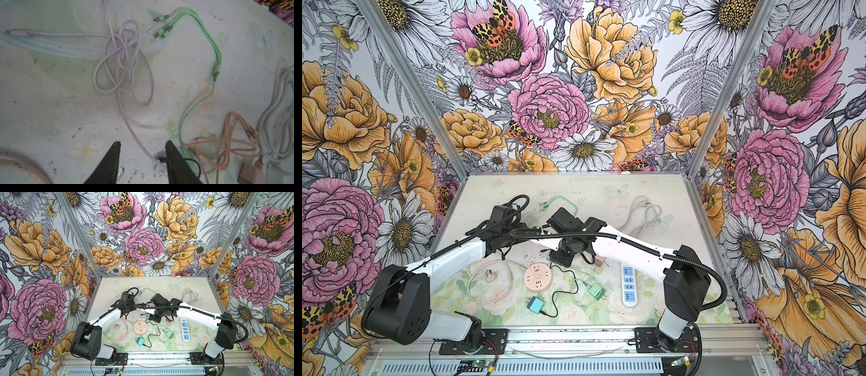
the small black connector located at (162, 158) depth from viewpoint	6.7 inches
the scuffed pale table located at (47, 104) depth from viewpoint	5.4 inches
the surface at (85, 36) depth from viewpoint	6.3 inches
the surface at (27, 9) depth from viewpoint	5.6 inches
